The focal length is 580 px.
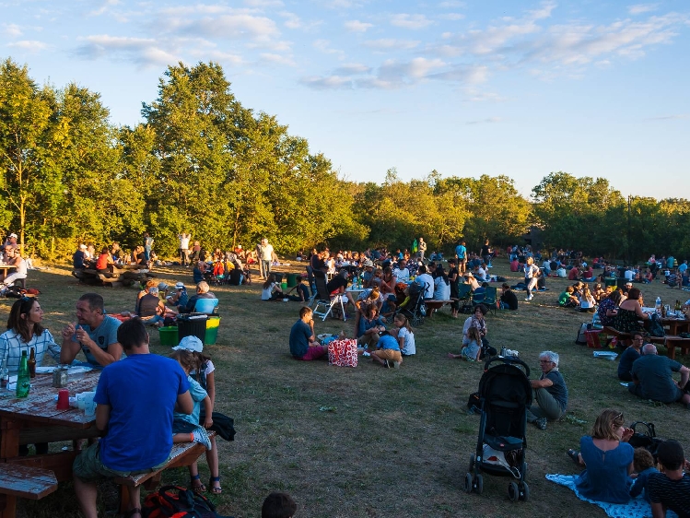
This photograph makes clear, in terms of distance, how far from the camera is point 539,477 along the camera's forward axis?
214 inches

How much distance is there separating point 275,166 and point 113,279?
13.8 m

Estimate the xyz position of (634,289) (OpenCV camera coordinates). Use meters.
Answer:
(5.54, 0.59, 11.13)

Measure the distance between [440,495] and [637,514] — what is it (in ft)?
5.31

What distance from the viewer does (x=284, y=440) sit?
5.94 m

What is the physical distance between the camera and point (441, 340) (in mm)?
11985

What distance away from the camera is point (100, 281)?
58.7ft

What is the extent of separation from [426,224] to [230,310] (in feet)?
90.9

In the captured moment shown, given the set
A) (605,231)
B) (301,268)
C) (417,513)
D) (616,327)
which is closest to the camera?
(417,513)

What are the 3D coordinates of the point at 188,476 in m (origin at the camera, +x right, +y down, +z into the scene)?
(-1.31, 1.81, 4.89)

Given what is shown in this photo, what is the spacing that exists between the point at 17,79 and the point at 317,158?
1538 centimetres

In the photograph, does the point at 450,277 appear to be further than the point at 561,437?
Yes

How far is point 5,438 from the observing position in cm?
388

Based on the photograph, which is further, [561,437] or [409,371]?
[409,371]

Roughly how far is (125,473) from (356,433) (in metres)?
3.14

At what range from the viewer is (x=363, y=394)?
309 inches

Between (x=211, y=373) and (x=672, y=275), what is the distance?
3161 centimetres

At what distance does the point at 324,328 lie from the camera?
12983mm

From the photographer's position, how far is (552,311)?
17.3 meters

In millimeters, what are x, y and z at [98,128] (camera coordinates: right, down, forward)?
(-10271, -5424, 24436)

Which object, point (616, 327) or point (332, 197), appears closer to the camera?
point (616, 327)

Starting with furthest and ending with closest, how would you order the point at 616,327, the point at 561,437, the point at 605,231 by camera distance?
1. the point at 605,231
2. the point at 616,327
3. the point at 561,437

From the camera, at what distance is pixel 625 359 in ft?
30.2
